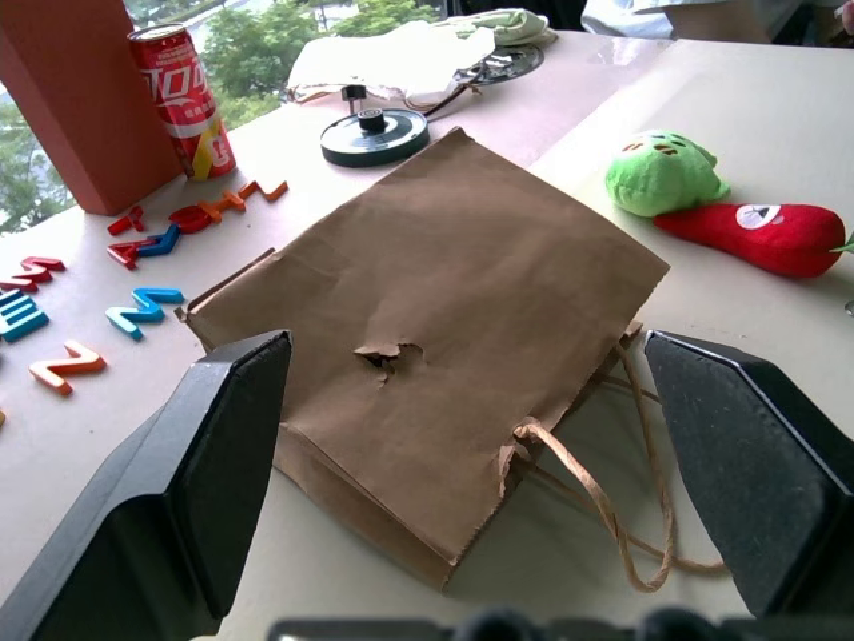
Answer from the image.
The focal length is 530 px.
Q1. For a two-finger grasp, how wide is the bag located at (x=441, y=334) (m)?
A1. 0.141 m

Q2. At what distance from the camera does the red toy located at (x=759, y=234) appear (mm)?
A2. 326 mm

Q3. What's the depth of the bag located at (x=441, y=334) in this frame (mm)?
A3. 232 mm

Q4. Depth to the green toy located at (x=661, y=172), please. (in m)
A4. 0.357 m

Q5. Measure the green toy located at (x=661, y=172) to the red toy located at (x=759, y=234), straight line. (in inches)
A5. 2.9 in

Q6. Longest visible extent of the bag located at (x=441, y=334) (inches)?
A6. 7.9 in

